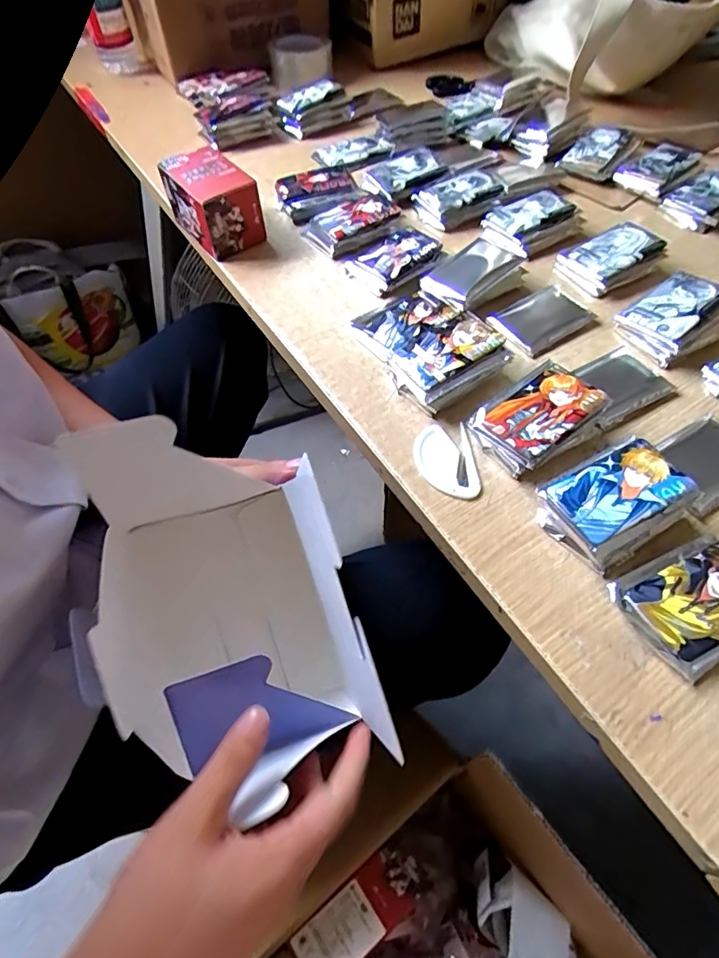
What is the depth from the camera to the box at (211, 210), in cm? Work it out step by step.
Edge pixels: (197, 149), (236, 256)
True span parallel to the image plane ~ 12.0 cm
Apparent span = sqrt((236 - 197)**2 + (256 - 149)**2) = 114 px
Focal length ~ 510 px
Distance = focal length * true span / apparent span = 510 * 12.0 / 114 = 53.7 cm
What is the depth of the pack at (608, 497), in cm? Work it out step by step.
Edge pixels: (558, 541), (665, 459)
True span parallel to the image plane ~ 9.8 cm
Apparent span = sqrt((665 - 558)**2 + (541 - 459)**2) = 135 px
Distance = focal length * true span / apparent span = 510 * 9.8 / 135 = 37.0 cm
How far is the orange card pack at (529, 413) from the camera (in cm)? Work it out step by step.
Edge pixels: (488, 453), (589, 384)
True span parallel to the image plane ~ 9.9 cm
Apparent span = sqrt((589 - 488)**2 + (453 - 384)**2) = 122 px
Distance = focal length * true span / apparent span = 510 * 9.9 / 122 = 41.4 cm
